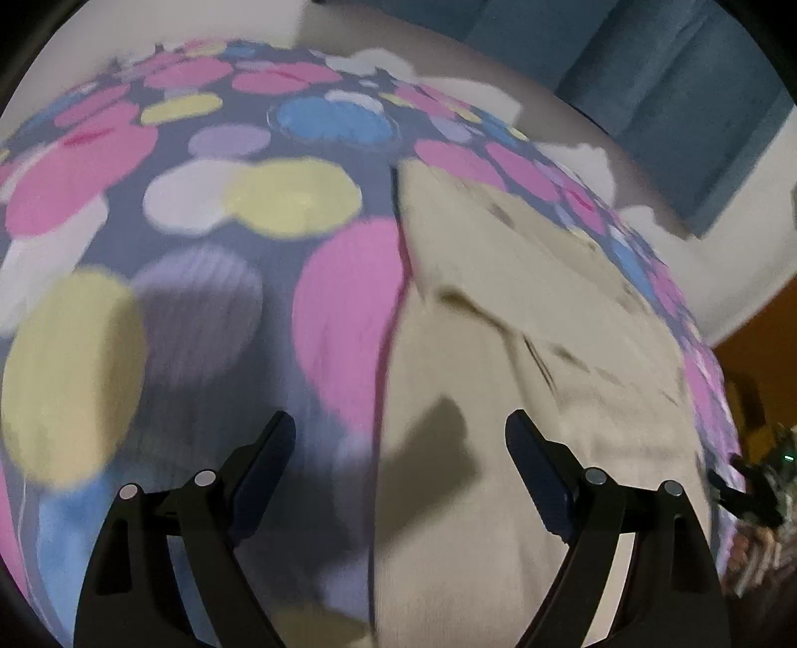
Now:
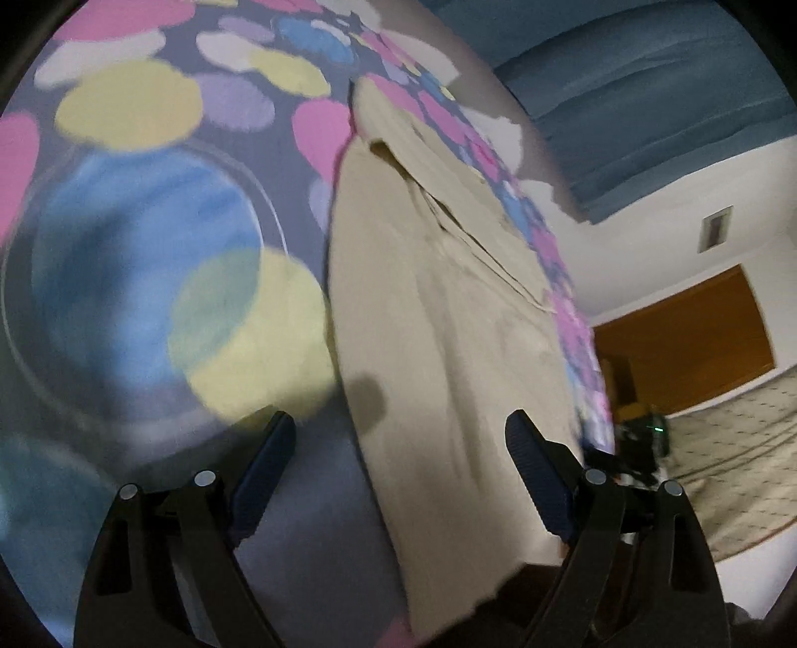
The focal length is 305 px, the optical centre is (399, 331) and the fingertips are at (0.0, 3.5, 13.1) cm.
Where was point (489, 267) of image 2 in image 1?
[627, 411]
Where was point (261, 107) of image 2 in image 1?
[238, 297]
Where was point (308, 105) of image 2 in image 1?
[323, 252]
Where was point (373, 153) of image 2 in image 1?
[443, 306]
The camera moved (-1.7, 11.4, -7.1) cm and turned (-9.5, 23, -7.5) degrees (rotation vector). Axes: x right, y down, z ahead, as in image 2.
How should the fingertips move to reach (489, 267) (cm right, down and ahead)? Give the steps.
Match in image 1: (627, 411)
Lens distortion: too large to triangulate
Estimated depth ≈ 34.6 cm
Right of the camera ≈ 10.7 cm
Down from the camera ≈ -7.5 cm
From the fingertips = (right, down, depth) − fingertips = (10.7, -7.5, 34.6) − (0.0, 3.5, 13.1) = (10.7, -11.0, 21.5) cm
Between the fingers? no
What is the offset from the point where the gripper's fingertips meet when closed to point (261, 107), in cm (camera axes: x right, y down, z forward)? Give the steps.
Match in image 1: (238, 297)
Lens distortion: too large to triangulate
Estimated depth ≈ 15.6 cm
Right of the camera ≈ -9.9 cm
Down from the camera ≈ -15.9 cm
From the fingertips = (right, down, depth) − fingertips = (-9.9, -15.9, 15.6) − (0.0, 3.5, 13.1) = (-9.9, -19.4, 2.5) cm
Between the fingers? no
